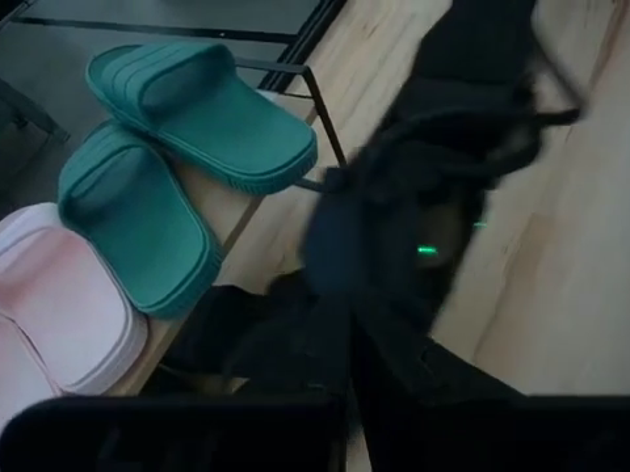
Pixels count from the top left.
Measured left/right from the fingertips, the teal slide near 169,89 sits 0.131m left.
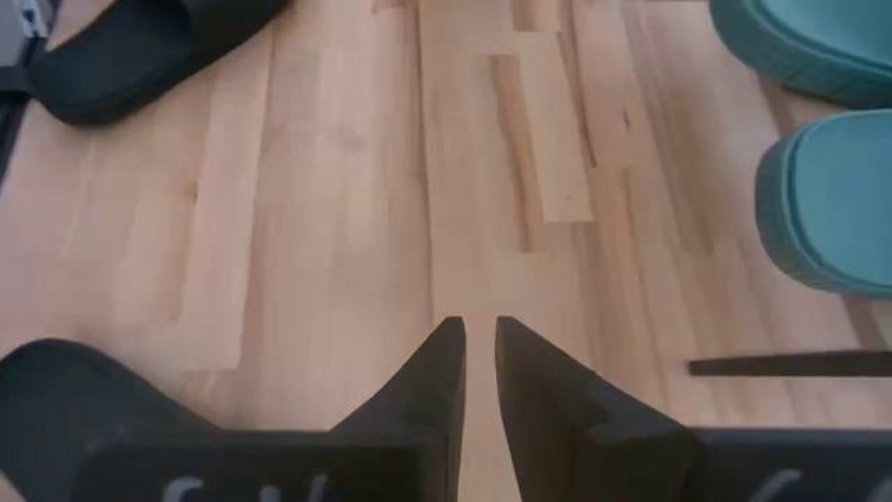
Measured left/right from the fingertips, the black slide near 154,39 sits 0.259m left.
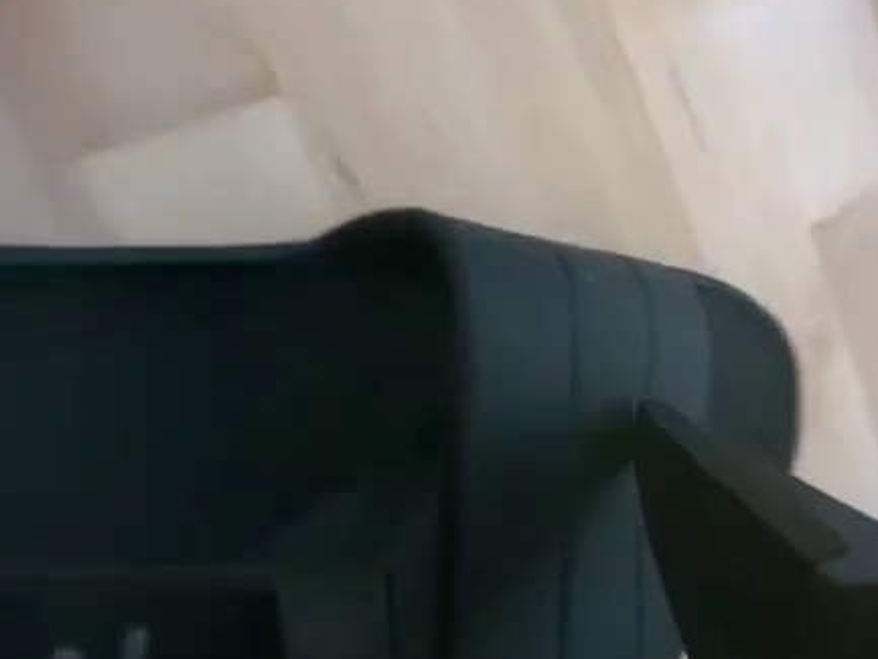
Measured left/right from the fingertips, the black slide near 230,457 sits 0.057m left.
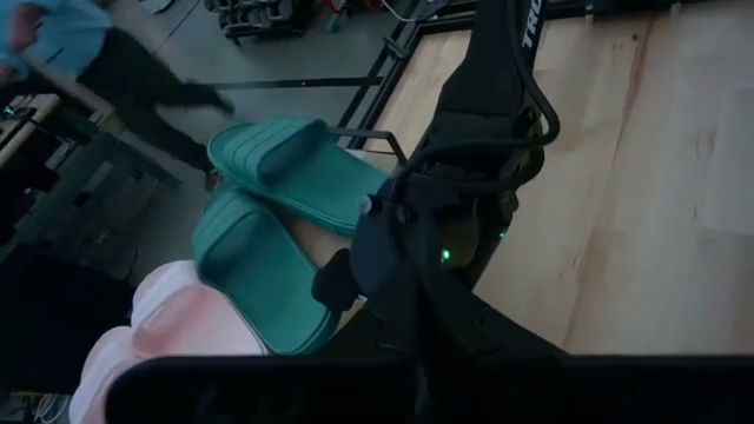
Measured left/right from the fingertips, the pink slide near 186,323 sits 0.210m left.
